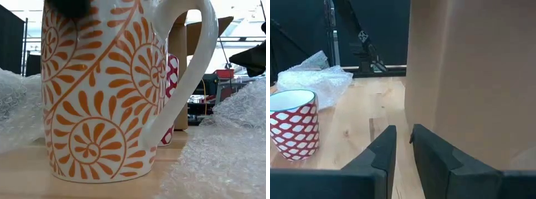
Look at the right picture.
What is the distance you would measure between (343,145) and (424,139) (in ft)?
0.961

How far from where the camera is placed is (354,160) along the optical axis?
6.2 centimetres

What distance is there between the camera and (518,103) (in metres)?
0.206

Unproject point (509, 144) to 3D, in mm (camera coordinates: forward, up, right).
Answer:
(233, -56, 130)

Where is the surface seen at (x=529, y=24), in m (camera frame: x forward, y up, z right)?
(0.169, 0.067, 0.111)

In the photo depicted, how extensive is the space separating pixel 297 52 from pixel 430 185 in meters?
0.813

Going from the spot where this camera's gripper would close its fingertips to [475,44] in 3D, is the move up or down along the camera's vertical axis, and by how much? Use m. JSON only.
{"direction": "up", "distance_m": 0.071}

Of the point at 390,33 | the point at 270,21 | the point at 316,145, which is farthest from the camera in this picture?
the point at 390,33

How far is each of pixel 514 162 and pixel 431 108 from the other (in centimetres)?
13.6

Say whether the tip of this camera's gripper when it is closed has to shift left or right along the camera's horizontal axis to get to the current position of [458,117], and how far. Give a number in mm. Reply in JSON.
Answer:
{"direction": "right", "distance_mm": 62}

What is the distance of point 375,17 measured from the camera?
745 mm

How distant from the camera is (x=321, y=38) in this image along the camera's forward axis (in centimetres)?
74.0

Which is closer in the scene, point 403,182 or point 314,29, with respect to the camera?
point 403,182

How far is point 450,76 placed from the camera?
0.623 feet

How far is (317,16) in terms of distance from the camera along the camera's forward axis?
2.321ft

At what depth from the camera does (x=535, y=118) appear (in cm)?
21.5

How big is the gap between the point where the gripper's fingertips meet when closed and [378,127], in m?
0.302

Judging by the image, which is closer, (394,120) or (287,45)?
(394,120)

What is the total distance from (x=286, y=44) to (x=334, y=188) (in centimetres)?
82.4

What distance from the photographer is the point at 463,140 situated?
22.8 centimetres

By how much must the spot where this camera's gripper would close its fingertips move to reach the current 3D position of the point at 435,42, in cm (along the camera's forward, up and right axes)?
(9.2, 8.1, 3.5)

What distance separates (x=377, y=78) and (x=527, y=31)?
1.950ft

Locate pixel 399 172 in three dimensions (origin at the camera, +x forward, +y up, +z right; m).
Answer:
(0.287, -0.118, -0.007)

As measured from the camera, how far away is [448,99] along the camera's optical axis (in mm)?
202

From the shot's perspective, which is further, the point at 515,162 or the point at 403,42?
the point at 403,42

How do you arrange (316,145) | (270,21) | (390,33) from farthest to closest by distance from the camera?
(390,33) > (270,21) > (316,145)

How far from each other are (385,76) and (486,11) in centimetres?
60.9
